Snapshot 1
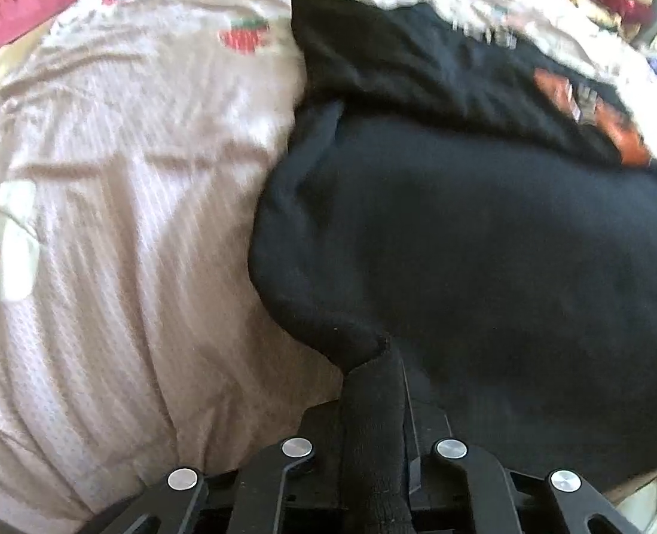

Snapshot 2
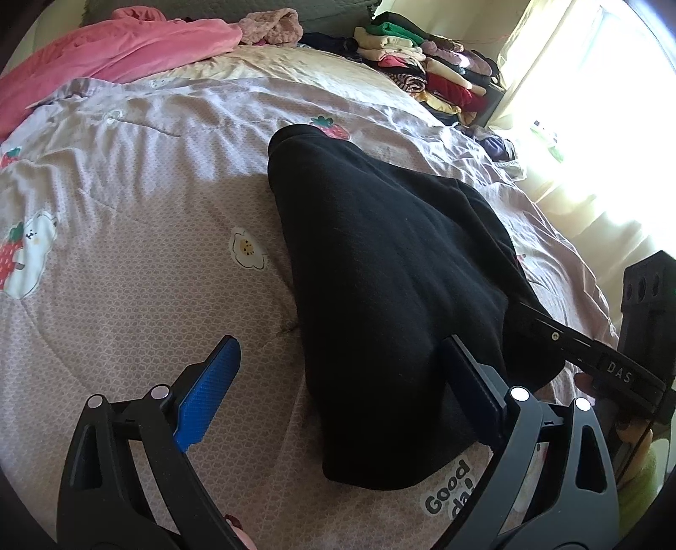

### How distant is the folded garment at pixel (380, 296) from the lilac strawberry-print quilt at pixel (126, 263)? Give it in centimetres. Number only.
16.2

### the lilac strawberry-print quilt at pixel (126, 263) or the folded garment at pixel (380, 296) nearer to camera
folded garment

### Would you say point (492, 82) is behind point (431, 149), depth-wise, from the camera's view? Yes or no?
Yes

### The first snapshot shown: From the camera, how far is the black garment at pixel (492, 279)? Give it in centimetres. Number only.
17.7

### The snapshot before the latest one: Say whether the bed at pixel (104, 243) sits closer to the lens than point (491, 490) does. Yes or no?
No

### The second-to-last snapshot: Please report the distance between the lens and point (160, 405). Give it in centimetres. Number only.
14.9

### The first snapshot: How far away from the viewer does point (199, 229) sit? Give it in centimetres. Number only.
17.3

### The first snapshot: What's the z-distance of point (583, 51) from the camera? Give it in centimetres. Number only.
39.8

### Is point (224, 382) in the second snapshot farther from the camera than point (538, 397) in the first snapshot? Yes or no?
No

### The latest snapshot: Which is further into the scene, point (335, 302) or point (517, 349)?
point (517, 349)

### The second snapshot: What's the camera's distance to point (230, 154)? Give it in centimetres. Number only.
22.5

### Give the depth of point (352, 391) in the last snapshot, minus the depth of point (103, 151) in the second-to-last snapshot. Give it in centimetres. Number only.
-10.7

